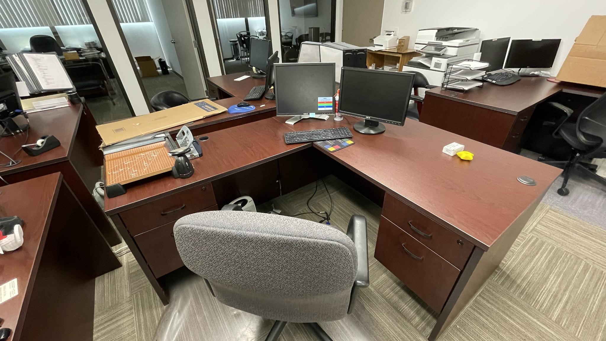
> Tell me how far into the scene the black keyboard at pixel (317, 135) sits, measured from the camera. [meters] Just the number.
1.74
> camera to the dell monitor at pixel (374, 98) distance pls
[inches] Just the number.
67
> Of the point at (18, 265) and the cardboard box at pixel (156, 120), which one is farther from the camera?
cardboard box at pixel (156, 120)
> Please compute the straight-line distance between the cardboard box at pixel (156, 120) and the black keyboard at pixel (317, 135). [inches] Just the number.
44
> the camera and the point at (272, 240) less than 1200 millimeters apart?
yes
